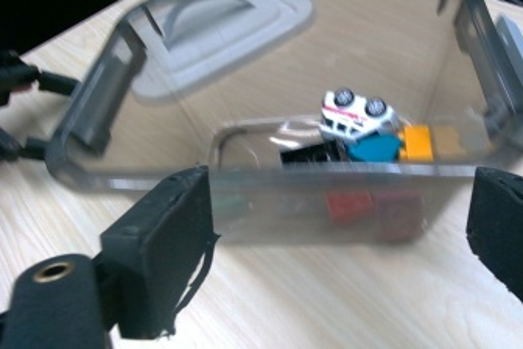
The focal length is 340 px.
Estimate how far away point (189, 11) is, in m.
0.25
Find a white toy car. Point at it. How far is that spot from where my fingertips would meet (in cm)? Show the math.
Where the fingertips would meet: at (337, 181), depth ≈ 11.2 cm
White toy car: at (358, 116), depth ≈ 27.1 cm
Forward = object depth − fingertip depth = 27.1 − 11.2 = 15.9 cm
Right of the fingertips ≈ 2.9 cm
Down from the fingertips ≈ -4.3 cm
Straight-line distance = √(forward² + right² + down²) = √(15.9² + 2.9² + (-4.3)²) = 16.7 cm
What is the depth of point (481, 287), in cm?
23.2
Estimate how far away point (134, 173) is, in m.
0.16
